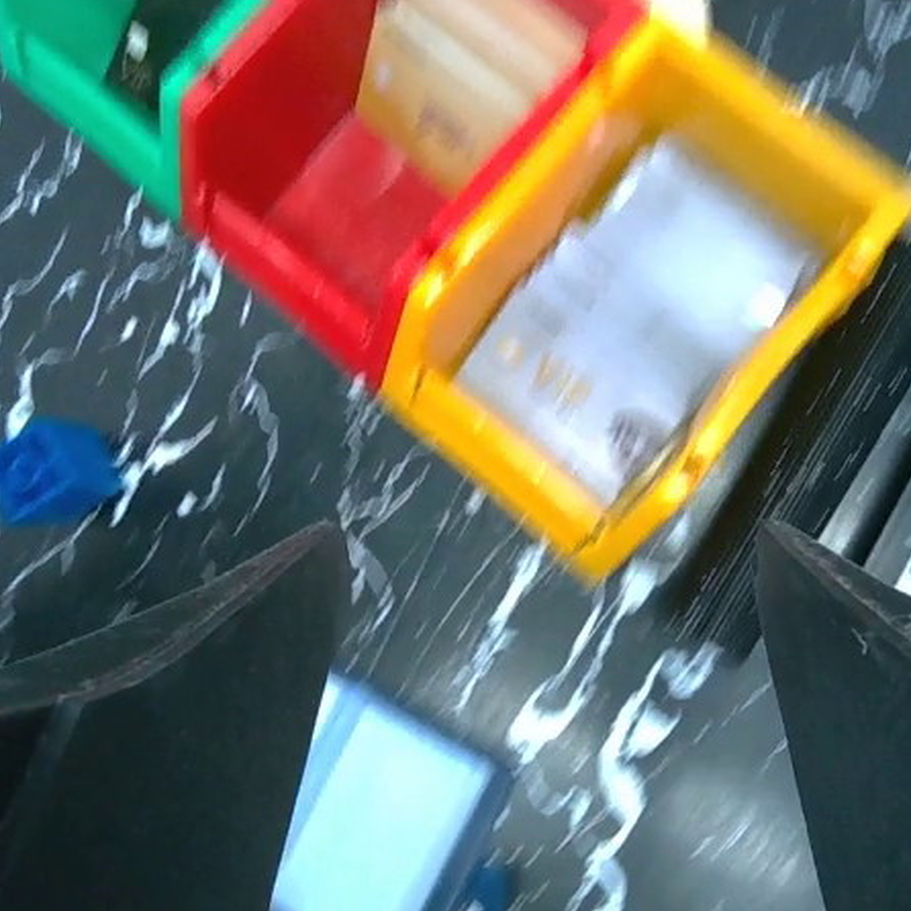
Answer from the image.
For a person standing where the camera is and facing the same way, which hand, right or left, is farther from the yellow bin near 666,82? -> left
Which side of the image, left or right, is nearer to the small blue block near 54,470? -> left
